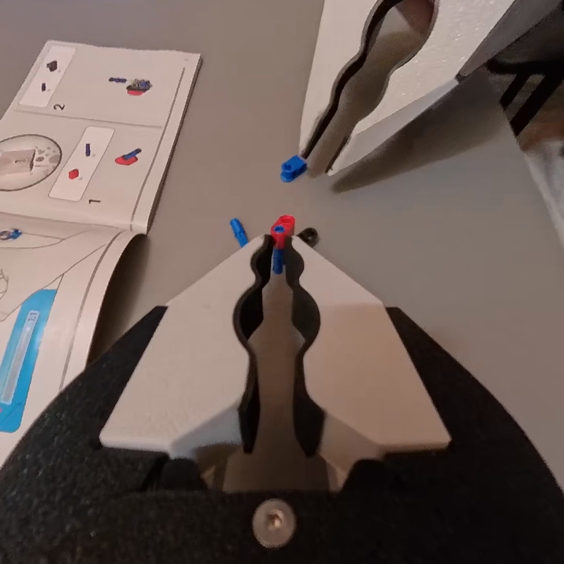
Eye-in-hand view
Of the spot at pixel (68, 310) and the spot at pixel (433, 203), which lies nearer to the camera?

The spot at pixel (68, 310).

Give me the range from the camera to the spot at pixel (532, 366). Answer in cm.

16.4 cm.

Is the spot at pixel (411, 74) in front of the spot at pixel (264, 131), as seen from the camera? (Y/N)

Y.

